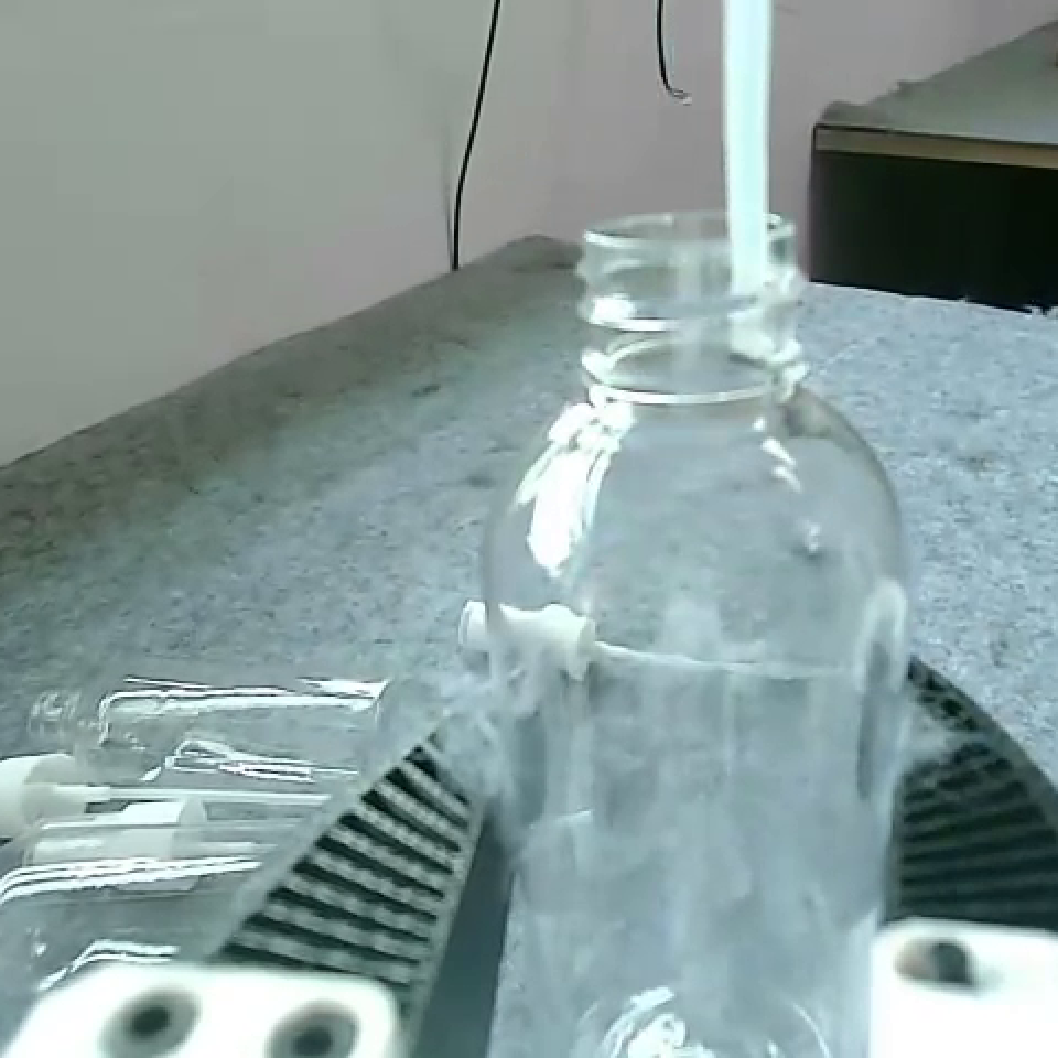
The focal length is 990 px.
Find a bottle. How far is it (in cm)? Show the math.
Pixel: (247, 728)
Endpoints: (31, 716), (379, 729)
Span in the image = √((379 - 31)² + (729 - 716)²) = 348 px
Physical span ≈ 11.4 cm
Distance = focal length · physical span / span in the image = 990 · 11.4 / 348 = 32.4 cm
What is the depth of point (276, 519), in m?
0.422
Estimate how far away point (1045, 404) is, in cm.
47.7
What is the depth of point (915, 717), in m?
0.108
